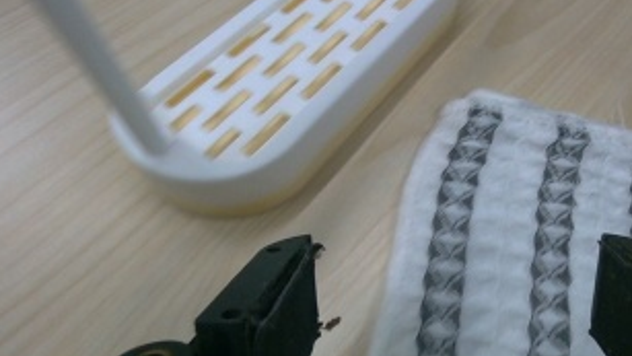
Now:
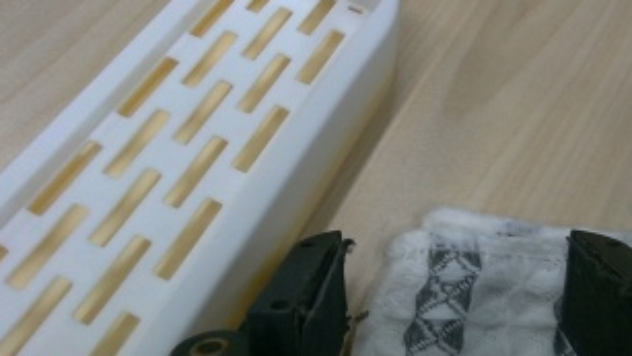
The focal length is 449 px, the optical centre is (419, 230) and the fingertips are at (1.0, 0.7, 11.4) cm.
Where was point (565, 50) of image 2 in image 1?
[574, 18]
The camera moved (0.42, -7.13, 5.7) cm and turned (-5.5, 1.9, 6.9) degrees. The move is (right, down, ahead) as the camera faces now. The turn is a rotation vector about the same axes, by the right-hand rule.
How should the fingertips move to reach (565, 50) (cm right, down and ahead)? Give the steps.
Match in image 1: (574, 18)
Lens distortion: small
Corrected for the turn = (574, 18) rotated by (5.5, -1.9, -6.9) degrees = (535, -52)
Disparity in y = -52 - 50 = -102 px
Pixels from centre = -52 - 230 = -282 px
Depth = (focal length · move down - pixels from centre · move ahead) / disparity = (449 · (-7.13) - (-282) · 5.7) / (-102) = (-3201.37 - (-1607.4)) / (-102) = -1593.97 / (-102) = 15.6 cm
Right of the camera = (x - centre x) · depth / focal length = (565 - 419) · 15.6 / 449 = 5.1 cm
Down from the camera = (y - centre y) · depth / focal length = (50 - 230) · 15.6 / 449 = -6.3 cm
Offset = (right, down, depth) - fingertips = (5.1, -6.3, 15.6) - (1.0, 0.7, 11.4) = (4.1, -7.0, 4.2) cm
Is that point where the fingertips would close? no
